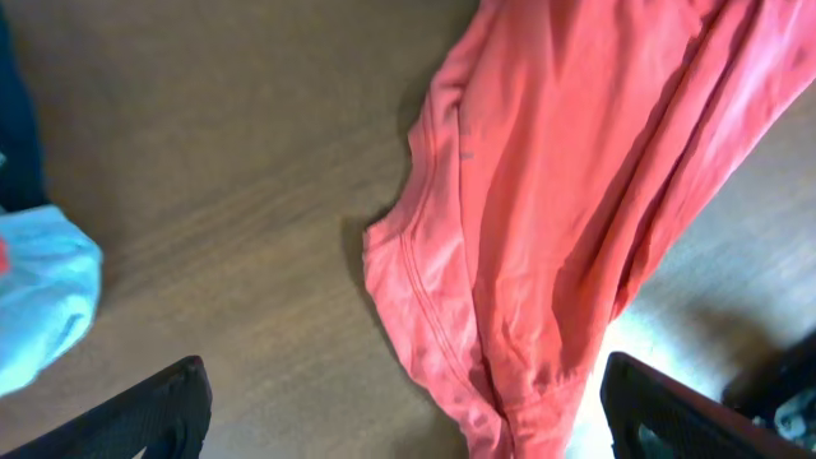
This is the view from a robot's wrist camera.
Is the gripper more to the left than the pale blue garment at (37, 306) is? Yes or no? No
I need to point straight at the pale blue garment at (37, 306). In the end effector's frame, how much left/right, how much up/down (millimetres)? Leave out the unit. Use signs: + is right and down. -201, 63
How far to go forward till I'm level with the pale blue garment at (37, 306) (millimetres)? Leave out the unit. 110
